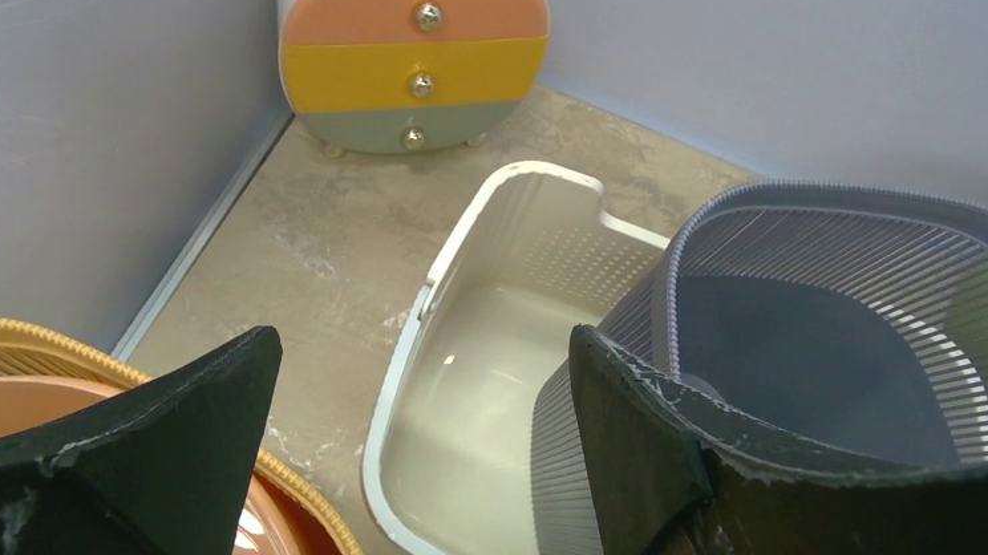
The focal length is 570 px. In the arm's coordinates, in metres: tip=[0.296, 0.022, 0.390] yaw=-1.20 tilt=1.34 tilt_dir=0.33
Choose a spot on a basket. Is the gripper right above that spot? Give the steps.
Basket: at (539, 263)
Going straight down, the gripper lands at: (389, 446)
Gap right in the picture ≈ 0.130 m
Gap up in the picture ≈ 0.176 m
Picture right, in the arm's axes = (cos(yaw), sin(yaw)) = (cos(-1.20), sin(-1.20)) = (0.362, -0.932)
Picture up, in the arm's axes = (-sin(yaw), cos(yaw)) = (0.932, 0.362)
Move = gap right * picture right + gap up * picture up = 0.130 * (0.362, -0.932) + 0.176 * (0.932, 0.362) = (0.211, -0.057) m
New position = tip + move = (0.296, 0.022) + (0.211, -0.057) = (0.507, -0.035) m
Length of the move = sqrt(0.211^2 + (-0.057)^2) = 0.219 m
Lined up (within 0.02 m)? 0.219 >= 0.02, so no
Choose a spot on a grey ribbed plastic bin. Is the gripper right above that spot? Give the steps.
Grey ribbed plastic bin: at (821, 303)
Going straight down, the gripper lands at: (389, 446)
Gap right in the picture ≈ 0.290 m
Gap up in the picture ≈ 0.098 m
Picture right, in the arm's axes = (cos(yaw), sin(yaw)) = (cos(-1.20), sin(-1.20)) = (0.362, -0.932)
Picture up, in the arm's axes = (-sin(yaw), cos(yaw)) = (0.932, 0.362)
Move = gap right * picture right + gap up * picture up = 0.290 * (0.362, -0.932) + 0.098 * (0.932, 0.362) = (0.196, -0.235) m
New position = tip + move = (0.296, 0.022) + (0.196, -0.235) = (0.492, -0.213) m
Length of the move = sqrt(0.196^2 + (-0.235)^2) = 0.306 m
Lined up (within 0.02 m)? 0.306 >= 0.02, so no
